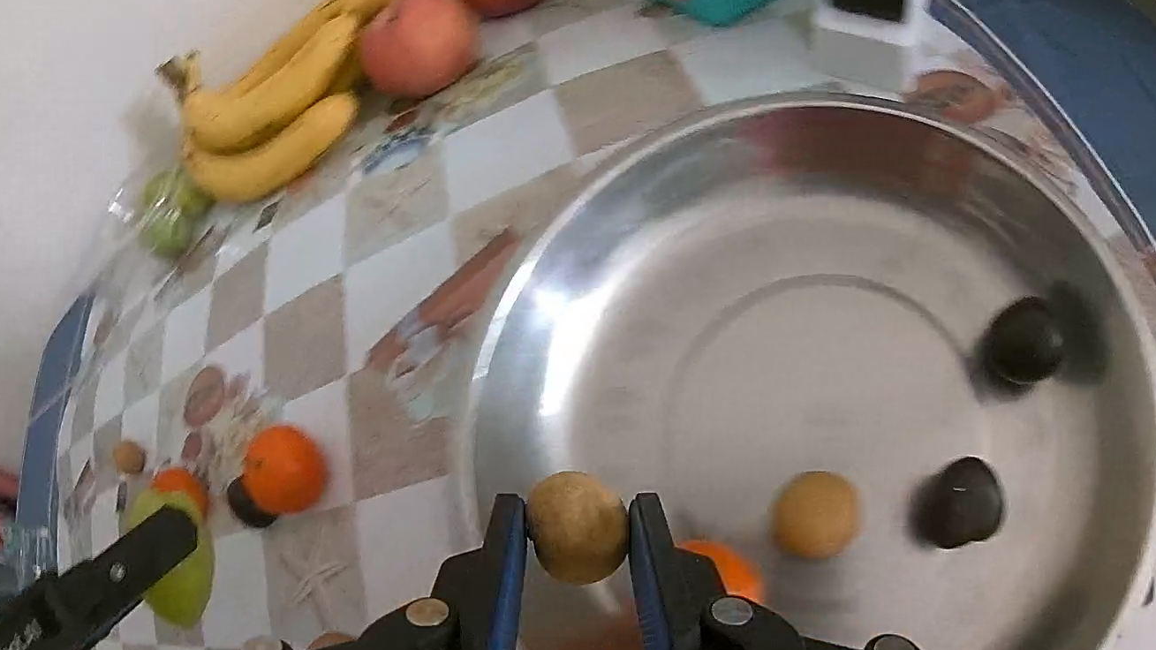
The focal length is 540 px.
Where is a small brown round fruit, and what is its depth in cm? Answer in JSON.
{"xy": [575, 515], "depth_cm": 11.0}
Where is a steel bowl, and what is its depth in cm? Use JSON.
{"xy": [776, 292], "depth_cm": 18.1}
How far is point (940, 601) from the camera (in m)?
0.126
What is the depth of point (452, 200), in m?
0.254
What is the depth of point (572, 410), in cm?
19.0
